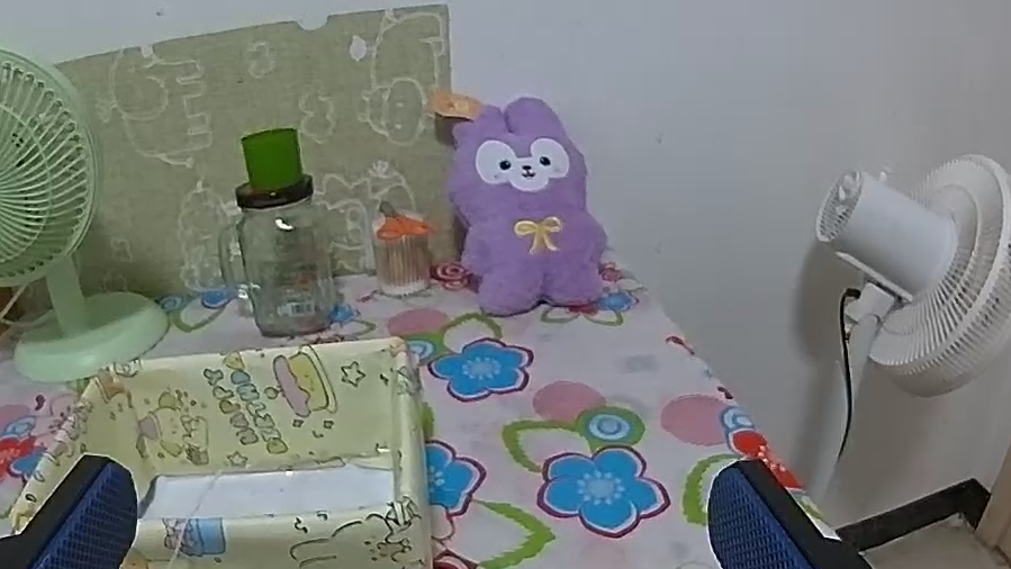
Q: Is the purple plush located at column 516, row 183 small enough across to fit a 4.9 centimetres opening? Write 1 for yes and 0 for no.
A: 0
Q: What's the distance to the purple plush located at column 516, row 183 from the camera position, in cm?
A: 64.1 centimetres.
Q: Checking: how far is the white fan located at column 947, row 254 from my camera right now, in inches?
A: 23.6 inches.
